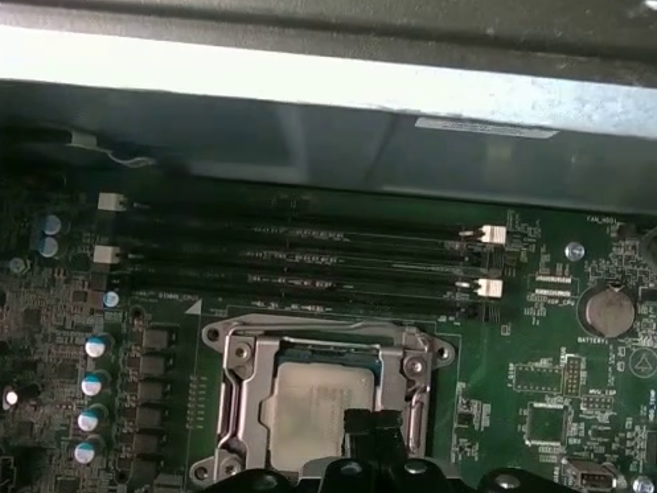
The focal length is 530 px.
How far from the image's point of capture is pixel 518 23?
67mm

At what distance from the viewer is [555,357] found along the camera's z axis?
0.709 ft

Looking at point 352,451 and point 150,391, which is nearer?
point 352,451

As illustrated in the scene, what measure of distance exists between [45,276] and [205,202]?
0.236ft

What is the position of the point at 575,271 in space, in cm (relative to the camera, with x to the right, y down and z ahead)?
(10.3, 1.0, 21.7)

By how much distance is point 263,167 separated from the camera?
0.638 ft

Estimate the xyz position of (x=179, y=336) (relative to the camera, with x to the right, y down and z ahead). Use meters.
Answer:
(-0.061, 0.036, 0.215)

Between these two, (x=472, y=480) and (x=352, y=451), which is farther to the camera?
(x=472, y=480)

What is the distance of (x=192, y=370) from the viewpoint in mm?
215

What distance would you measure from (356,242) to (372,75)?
0.487ft

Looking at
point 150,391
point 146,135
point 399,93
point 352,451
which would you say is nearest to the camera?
point 399,93

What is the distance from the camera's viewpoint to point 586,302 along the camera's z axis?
213 millimetres

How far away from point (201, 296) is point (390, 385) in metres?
0.08

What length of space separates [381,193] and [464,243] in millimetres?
39

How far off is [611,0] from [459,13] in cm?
2.0

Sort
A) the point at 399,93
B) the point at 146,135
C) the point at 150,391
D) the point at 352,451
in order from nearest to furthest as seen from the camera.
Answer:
1. the point at 399,93
2. the point at 352,451
3. the point at 146,135
4. the point at 150,391

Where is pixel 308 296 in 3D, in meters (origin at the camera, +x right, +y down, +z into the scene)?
(-0.008, 0.020, 0.215)

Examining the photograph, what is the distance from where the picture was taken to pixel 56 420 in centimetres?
21.4

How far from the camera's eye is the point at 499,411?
216mm

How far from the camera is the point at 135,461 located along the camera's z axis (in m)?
0.21

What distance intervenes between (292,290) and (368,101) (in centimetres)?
15.2

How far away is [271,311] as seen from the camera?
0.708ft

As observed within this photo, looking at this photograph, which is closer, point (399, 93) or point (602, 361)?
point (399, 93)
